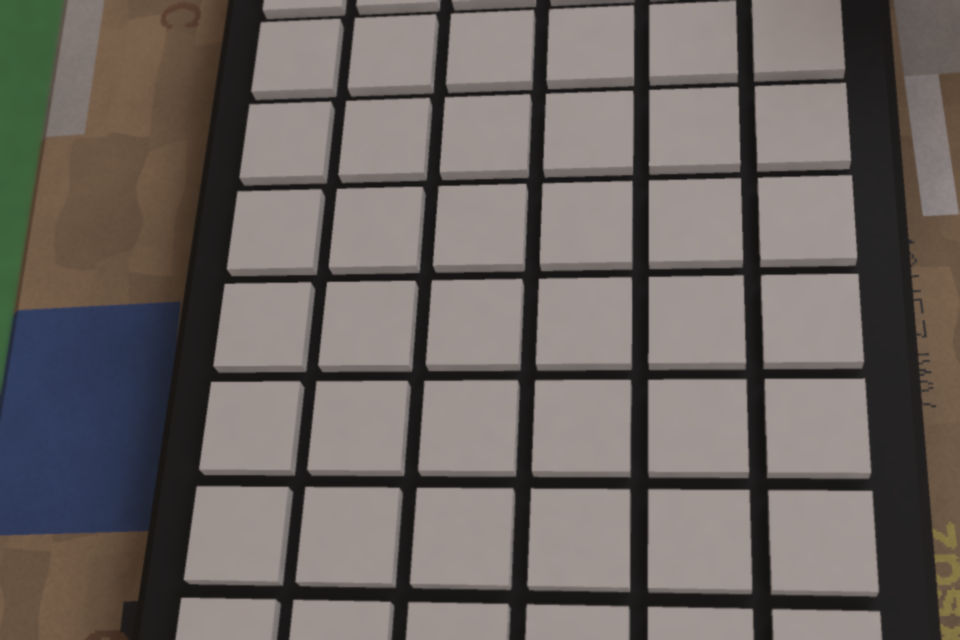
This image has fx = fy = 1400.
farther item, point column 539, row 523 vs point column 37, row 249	point column 37, row 249
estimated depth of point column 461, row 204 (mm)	252
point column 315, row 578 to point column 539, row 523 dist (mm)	38
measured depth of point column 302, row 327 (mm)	246
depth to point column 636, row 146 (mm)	255
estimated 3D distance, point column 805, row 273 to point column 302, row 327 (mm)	88
